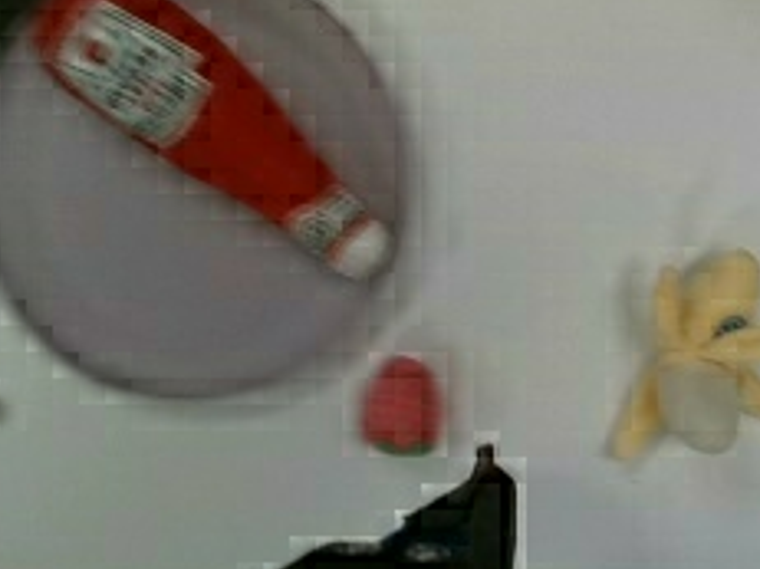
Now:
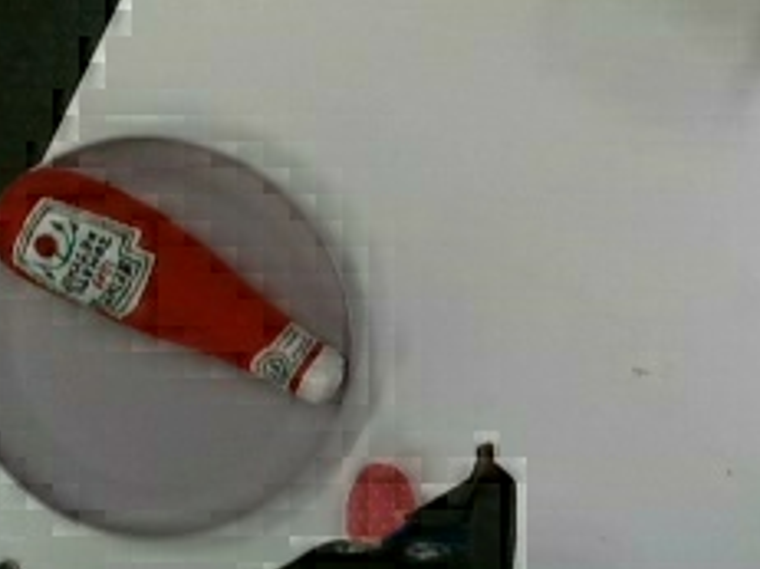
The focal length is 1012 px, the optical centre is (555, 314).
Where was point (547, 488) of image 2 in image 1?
out of view
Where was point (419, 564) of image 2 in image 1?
on the gripper
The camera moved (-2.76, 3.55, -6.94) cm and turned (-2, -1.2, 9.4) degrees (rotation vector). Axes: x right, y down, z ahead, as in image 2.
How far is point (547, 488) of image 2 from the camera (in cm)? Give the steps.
Same point in image 1: out of view, so can't triangulate
Estimated depth ≈ 48.0 cm
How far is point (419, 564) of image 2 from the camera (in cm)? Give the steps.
Same point in image 1: it moves with the camera, so can't triangulate
Estimated depth ≈ 11.9 cm
